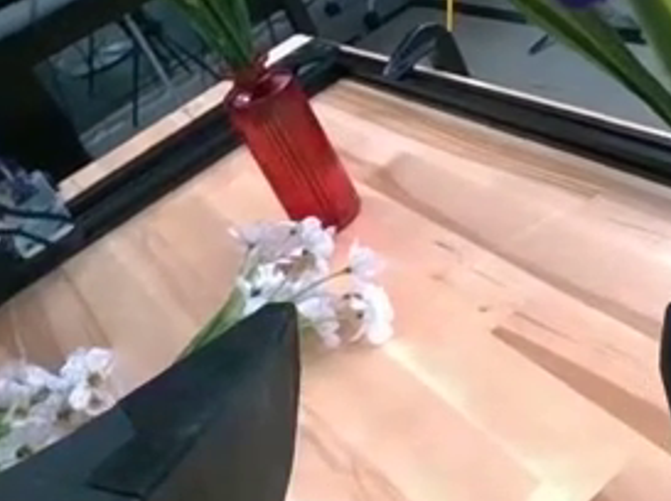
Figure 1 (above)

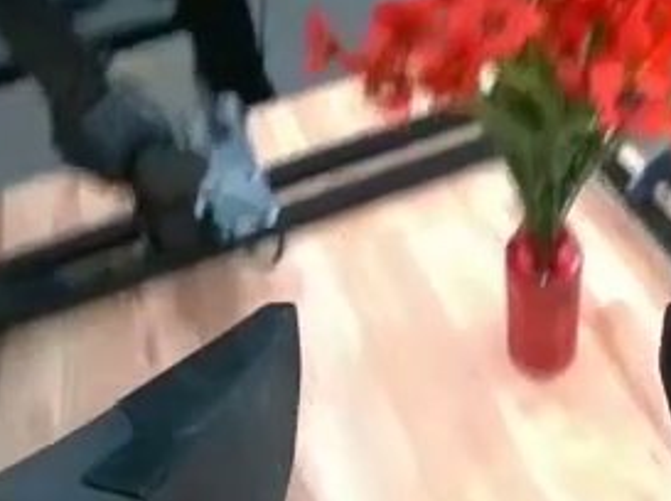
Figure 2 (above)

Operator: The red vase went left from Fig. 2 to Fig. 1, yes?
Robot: yes
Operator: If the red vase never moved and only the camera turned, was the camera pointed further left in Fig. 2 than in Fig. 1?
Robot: yes
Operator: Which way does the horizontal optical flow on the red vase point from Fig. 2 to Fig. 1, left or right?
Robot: left
